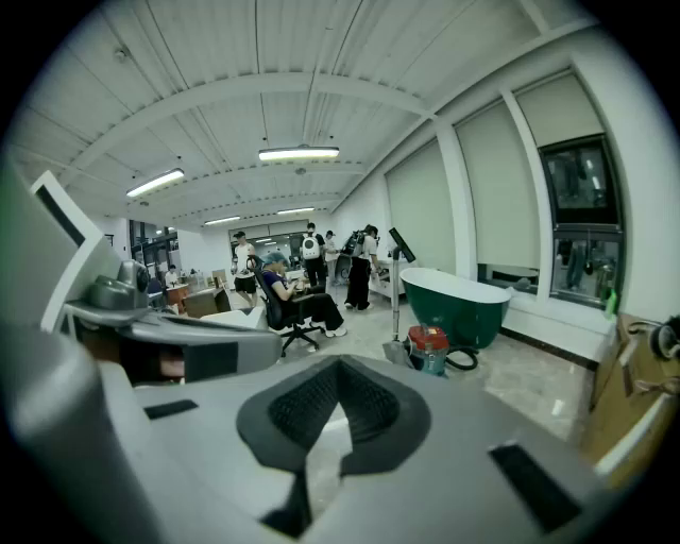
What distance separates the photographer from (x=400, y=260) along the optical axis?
251.7 centimetres

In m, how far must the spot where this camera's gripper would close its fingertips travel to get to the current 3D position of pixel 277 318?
1.579

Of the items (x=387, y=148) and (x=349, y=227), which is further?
(x=349, y=227)

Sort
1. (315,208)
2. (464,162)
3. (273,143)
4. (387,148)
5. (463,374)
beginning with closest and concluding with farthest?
1. (463,374)
2. (464,162)
3. (273,143)
4. (387,148)
5. (315,208)

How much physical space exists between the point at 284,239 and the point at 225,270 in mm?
2342

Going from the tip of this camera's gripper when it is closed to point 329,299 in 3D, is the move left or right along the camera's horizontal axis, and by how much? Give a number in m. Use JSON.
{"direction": "left", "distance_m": 0.129}

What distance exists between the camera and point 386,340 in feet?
5.478

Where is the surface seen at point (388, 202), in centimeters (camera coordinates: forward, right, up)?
(314.4, 98.1, 149.1)

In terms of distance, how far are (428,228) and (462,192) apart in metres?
0.842

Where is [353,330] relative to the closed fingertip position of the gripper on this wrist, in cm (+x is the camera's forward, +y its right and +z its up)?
(188.5, 15.6, -69.0)

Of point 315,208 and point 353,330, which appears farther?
point 315,208

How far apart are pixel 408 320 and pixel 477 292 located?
93.8 cm

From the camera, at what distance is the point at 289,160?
259.5 centimetres

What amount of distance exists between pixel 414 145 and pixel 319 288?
8.636 ft

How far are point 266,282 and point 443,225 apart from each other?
2.418 meters

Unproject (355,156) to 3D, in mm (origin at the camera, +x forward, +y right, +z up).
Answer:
(2789, 274, 2330)

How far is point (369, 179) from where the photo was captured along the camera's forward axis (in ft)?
11.264

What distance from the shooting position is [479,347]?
1.186 metres

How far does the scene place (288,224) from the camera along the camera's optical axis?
4940 millimetres

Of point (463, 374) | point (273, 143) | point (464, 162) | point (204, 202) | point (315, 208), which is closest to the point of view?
point (463, 374)

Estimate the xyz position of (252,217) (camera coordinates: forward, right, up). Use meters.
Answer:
(4.597, -2.855, 1.792)

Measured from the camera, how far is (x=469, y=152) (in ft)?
4.500

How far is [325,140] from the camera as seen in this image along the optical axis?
2.171 meters

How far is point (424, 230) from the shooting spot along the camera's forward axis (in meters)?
2.422

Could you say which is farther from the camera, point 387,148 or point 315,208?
point 315,208

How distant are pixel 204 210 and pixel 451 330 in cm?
621.3

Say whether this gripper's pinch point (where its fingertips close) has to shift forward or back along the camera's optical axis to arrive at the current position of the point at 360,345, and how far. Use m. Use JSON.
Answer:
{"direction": "forward", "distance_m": 1.540}
